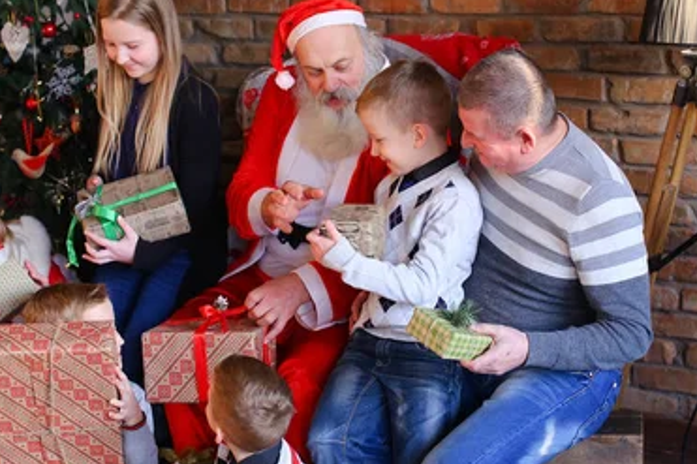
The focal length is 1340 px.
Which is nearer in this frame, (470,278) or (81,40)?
(470,278)

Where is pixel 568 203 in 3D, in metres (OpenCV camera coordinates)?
(0.49, -0.06, 2.98)

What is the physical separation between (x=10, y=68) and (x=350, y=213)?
1814 millimetres

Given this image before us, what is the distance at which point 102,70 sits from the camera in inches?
152

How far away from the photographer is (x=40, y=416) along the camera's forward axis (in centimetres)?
305

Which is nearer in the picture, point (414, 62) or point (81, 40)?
point (414, 62)

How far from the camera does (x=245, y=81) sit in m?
4.74

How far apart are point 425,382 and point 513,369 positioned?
207 mm

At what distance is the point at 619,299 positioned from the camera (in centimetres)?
295

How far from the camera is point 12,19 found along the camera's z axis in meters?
4.33

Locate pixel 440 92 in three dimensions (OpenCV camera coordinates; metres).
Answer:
(0.21, -0.32, 3.10)

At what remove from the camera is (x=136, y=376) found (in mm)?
3742

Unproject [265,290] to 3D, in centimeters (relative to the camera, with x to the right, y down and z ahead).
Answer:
(-21, 15, 341)

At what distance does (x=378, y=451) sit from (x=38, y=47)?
78.2 inches

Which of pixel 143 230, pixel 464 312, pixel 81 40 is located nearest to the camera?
pixel 464 312

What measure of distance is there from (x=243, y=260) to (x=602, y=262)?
118 cm

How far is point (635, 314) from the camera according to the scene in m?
2.97

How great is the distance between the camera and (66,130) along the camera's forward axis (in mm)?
4375

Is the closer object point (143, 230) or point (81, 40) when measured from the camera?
point (143, 230)

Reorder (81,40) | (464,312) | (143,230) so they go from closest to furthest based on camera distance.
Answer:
(464,312) → (143,230) → (81,40)

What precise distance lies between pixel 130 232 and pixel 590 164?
130 centimetres

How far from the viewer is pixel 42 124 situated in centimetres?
441

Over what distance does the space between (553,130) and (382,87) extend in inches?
15.8
